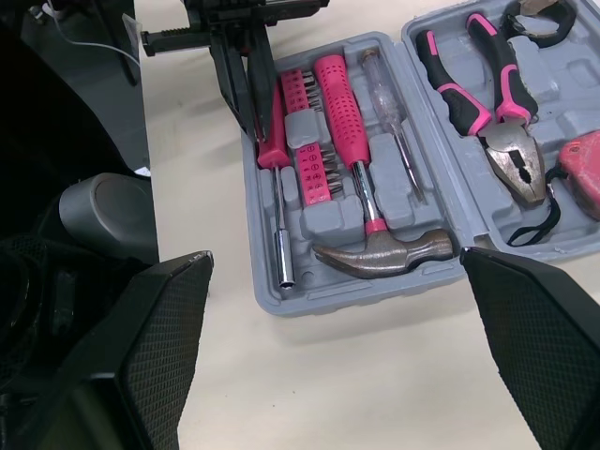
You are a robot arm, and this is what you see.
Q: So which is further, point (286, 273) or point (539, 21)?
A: Point (539, 21)
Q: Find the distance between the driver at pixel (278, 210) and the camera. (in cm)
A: 22.9 cm
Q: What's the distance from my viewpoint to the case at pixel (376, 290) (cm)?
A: 18.8 cm
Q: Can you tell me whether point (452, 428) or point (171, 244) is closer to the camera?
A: Point (452, 428)
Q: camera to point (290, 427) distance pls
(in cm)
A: 19.5 cm
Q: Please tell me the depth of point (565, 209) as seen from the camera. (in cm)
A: 20.0 cm
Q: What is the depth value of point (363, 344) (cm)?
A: 20.1 cm
